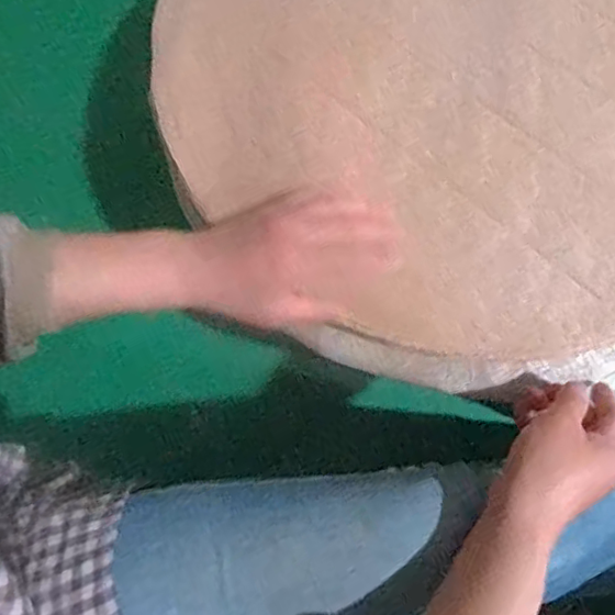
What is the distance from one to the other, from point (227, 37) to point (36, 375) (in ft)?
1.690

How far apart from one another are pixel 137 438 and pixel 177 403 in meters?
0.061

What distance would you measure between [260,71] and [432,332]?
256 mm

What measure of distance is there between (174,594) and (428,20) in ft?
1.543

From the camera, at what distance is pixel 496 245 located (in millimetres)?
442

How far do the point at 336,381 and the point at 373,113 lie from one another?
404 mm

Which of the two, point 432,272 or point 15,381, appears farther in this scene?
point 15,381

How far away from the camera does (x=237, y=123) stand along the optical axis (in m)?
0.492

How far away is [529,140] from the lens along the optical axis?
453 millimetres

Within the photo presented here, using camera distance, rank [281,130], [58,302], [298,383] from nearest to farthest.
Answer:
[58,302] → [281,130] → [298,383]

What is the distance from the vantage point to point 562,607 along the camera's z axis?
0.615 meters

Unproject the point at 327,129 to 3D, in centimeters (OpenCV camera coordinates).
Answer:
(1.7, -14.4, 48.3)

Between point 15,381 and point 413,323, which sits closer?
point 413,323

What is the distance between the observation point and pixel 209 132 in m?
0.493

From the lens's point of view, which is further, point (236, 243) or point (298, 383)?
point (298, 383)

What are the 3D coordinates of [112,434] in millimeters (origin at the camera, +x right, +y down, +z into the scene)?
(-234, 153, 829)

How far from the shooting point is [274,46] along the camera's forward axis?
507mm

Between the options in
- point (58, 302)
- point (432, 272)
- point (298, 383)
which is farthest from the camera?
point (298, 383)

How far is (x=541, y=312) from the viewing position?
1.397 feet

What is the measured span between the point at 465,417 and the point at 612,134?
0.406m

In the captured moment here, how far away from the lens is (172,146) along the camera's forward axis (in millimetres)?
495

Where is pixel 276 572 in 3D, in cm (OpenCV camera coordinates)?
(-1.6, 16.6, 41.4)

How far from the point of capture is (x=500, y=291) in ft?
1.427
